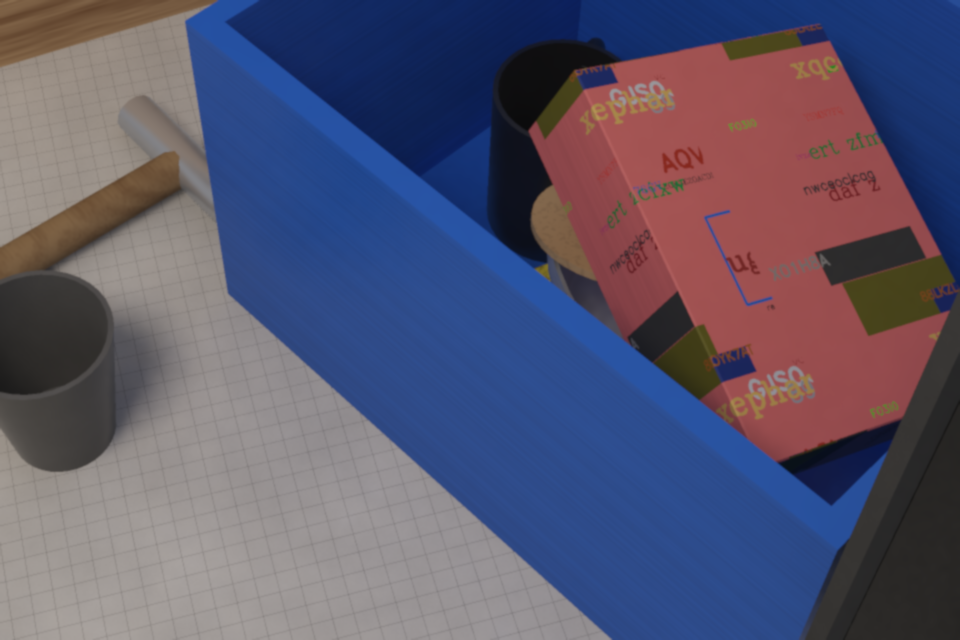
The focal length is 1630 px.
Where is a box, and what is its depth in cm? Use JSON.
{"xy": [753, 237], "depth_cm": 76.1}
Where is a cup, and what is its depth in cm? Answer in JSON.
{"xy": [49, 357], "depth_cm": 90.5}
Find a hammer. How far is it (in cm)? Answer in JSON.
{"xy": [120, 195], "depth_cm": 98.1}
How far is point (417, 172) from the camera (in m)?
1.019
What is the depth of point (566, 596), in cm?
85.7
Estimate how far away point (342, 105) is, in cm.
91.2
